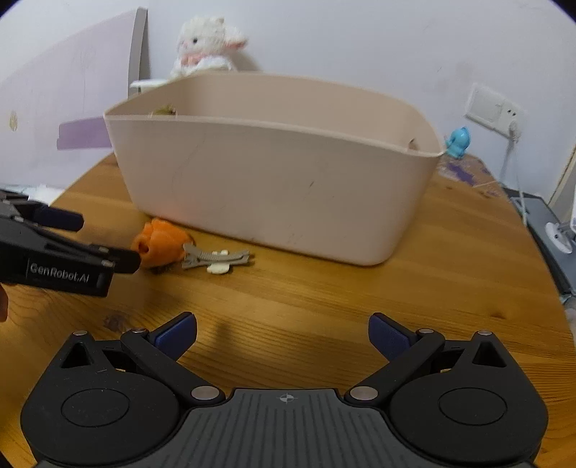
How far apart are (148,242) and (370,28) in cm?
56.0

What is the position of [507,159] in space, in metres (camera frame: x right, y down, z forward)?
(0.562, -0.240, 0.484)

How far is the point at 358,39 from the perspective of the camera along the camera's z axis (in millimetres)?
409

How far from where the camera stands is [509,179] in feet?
1.69

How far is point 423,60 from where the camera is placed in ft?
1.32

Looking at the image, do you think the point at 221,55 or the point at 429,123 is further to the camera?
the point at 221,55

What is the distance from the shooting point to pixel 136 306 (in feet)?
0.61

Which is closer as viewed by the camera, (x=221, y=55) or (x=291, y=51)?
(x=221, y=55)

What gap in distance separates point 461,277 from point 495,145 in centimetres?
50.3

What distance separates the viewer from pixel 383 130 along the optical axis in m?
0.30

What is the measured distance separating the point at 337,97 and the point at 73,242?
31.4cm

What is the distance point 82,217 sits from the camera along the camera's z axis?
0.20 metres

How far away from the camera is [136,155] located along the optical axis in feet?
0.60

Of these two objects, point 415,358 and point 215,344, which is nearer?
point 415,358

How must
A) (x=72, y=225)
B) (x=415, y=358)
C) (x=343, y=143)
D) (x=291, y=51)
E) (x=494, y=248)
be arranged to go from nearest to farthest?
(x=415, y=358) → (x=343, y=143) → (x=72, y=225) → (x=494, y=248) → (x=291, y=51)

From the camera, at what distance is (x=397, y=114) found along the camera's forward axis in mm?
273

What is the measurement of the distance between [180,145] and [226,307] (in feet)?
0.40

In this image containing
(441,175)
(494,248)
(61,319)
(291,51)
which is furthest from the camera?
(291,51)

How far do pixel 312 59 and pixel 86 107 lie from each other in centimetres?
61.2

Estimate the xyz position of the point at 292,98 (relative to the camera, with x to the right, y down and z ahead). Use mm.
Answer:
(6, -199, 304)

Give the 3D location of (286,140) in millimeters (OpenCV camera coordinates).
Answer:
(-1, -66, 147)

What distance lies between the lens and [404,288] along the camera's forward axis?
8.64 inches

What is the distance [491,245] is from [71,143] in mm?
1036
